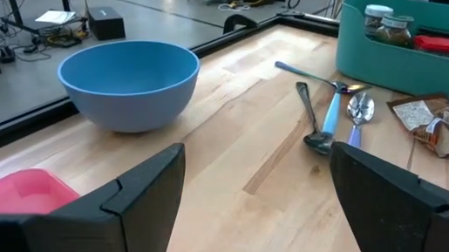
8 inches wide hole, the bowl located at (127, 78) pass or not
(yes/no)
yes
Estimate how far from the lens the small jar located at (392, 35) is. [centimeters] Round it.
approx. 44 centimeters
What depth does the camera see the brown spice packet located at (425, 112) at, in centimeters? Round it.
approx. 37 centimeters
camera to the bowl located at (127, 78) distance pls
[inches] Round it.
approx. 15 inches
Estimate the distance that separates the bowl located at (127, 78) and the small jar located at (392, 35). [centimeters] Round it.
approx. 40 centimeters
